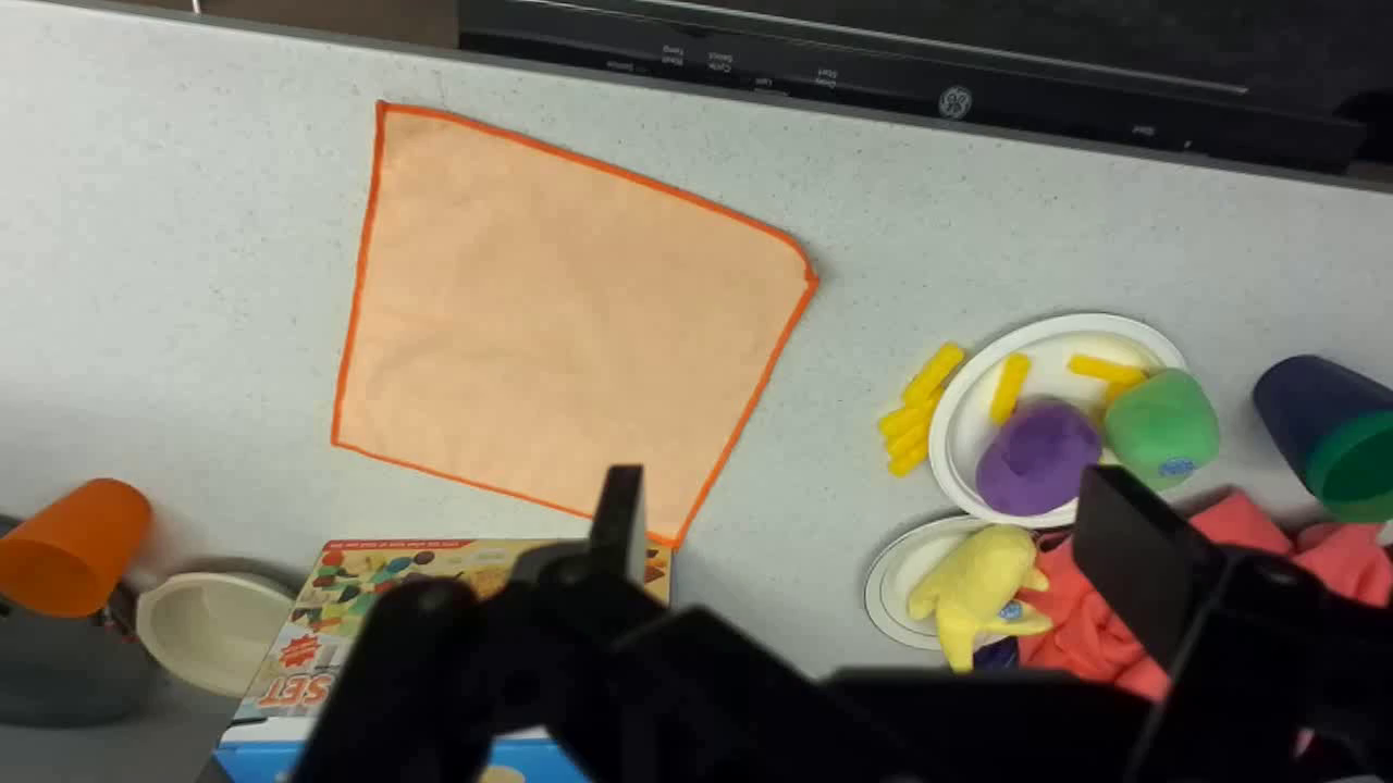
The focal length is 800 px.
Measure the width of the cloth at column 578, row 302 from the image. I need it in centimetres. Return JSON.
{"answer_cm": 27.8}
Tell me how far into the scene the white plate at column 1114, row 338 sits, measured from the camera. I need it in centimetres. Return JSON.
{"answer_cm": 52.4}
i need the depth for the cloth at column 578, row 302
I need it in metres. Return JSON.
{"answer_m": 0.527}
